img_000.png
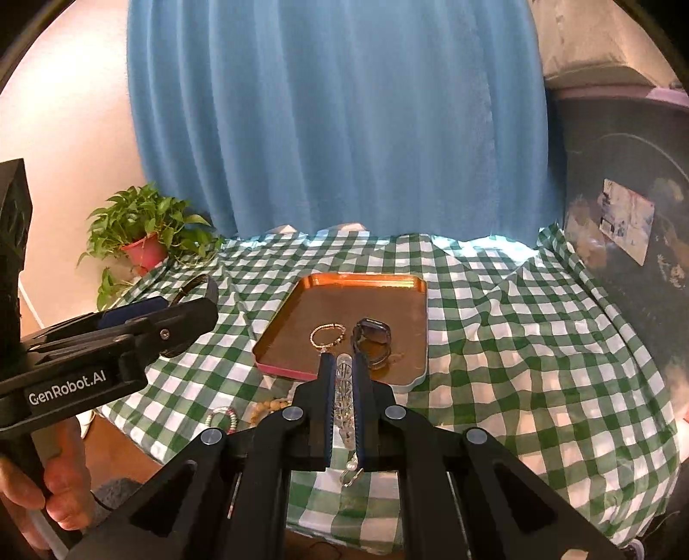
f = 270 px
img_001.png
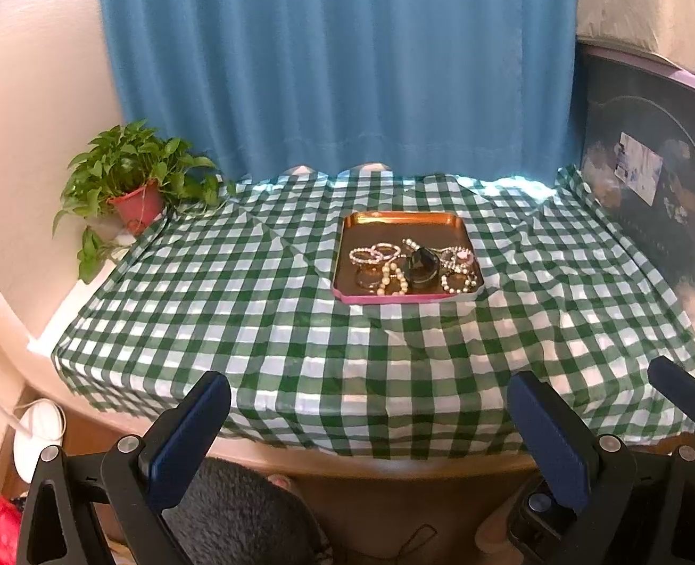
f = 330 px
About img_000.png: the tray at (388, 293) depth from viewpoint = 481 mm.
